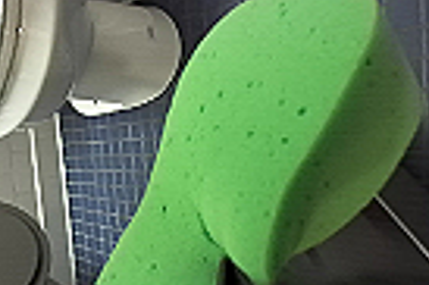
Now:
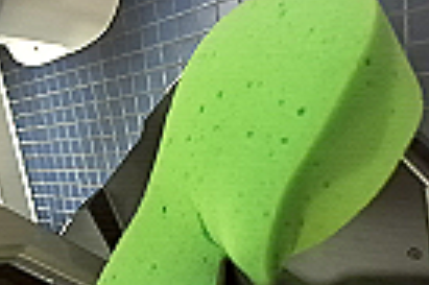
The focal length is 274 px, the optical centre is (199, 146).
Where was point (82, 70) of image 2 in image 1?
[135, 125]
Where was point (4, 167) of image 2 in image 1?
[51, 204]
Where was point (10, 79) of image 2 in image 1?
[66, 124]
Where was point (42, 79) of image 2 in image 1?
[95, 128]
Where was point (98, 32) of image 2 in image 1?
[152, 95]
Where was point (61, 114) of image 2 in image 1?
[109, 161]
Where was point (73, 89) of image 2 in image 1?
[124, 141]
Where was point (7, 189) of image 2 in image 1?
[52, 225]
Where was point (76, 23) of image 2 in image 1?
[137, 89]
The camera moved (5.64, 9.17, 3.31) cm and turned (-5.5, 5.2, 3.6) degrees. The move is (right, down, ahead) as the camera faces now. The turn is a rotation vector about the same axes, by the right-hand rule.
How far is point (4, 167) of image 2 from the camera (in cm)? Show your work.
In image 1: (51, 204)
Lens distortion: small
Corrected for the turn = (51, 204) rotated by (5.5, -5.2, -3.6) degrees = (24, 190)
Disparity in y = 190 - 167 = 23 px
Pixels from centre = 190 - 146 = 44 px
Depth = (focal length × move down - pixels from centre × move ahead) / disparity = (274 × 9.17 - 44 × 3.31) / 23 = (2512.58 - 145.64) / 23 = 2366.94 / 23 = 102.9 cm
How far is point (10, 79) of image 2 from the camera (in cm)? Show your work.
In image 1: (66, 124)
Lens distortion: small
Corrected for the turn = (66, 124) rotated by (5.5, -5.2, -3.6) degrees = (30, 105)
Disparity in y = 105 - 79 = 26 px
Pixels from centre = 105 - 146 = -41 px
Depth = (focal length × move down - pixels from centre × move ahead) / disparity = (274 × 9.17 - (-41) × 3.31) / 26 = (2512.58 - (-135.71)) / 26 = 2648.29 / 26 = 101.9 cm
